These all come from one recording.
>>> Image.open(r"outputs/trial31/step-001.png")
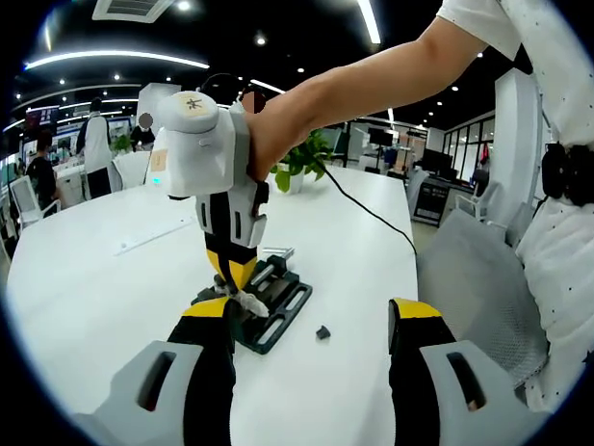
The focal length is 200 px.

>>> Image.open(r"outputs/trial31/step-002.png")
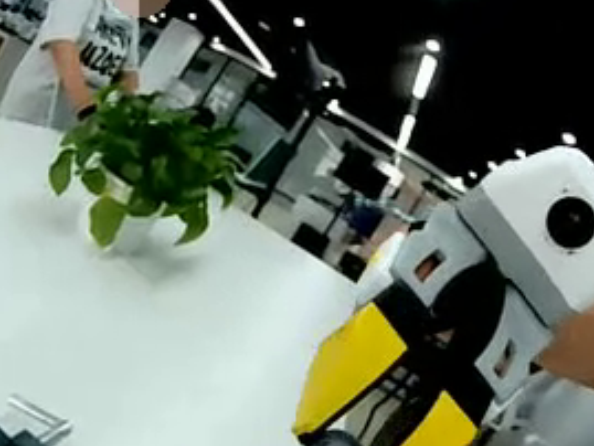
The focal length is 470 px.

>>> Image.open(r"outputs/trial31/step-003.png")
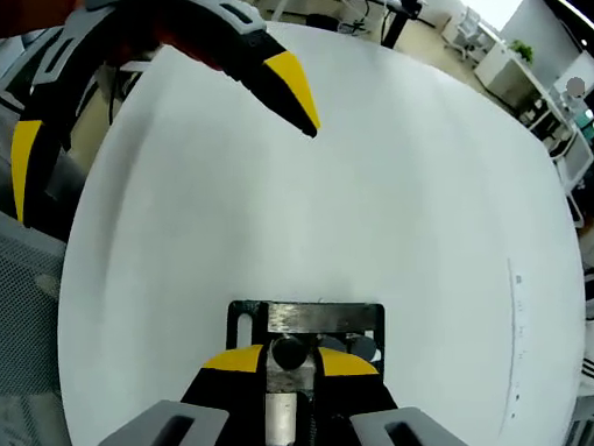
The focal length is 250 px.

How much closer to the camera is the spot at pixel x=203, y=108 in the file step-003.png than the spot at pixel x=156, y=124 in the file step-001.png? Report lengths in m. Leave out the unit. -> 3.58
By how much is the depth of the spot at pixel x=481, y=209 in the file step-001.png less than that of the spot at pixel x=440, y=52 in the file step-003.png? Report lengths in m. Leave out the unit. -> 0.82
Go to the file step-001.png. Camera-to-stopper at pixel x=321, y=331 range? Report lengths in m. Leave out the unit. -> 0.24
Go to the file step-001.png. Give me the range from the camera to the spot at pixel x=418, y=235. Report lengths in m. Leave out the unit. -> 2.22
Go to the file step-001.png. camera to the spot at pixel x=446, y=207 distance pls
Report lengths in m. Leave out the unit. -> 2.36
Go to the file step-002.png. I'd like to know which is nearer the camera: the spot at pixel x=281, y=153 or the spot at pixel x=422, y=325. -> spot at pixel x=422, y=325
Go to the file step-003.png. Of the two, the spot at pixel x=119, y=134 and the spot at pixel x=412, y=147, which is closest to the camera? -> spot at pixel x=119, y=134
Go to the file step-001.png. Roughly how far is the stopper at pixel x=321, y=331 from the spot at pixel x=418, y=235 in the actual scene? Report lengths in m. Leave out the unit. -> 2.48
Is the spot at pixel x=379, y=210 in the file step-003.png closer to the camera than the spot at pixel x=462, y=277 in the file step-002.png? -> No
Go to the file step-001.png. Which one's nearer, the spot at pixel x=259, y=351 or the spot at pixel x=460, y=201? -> spot at pixel x=259, y=351
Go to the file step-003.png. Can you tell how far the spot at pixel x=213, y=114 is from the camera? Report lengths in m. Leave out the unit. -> 0.26
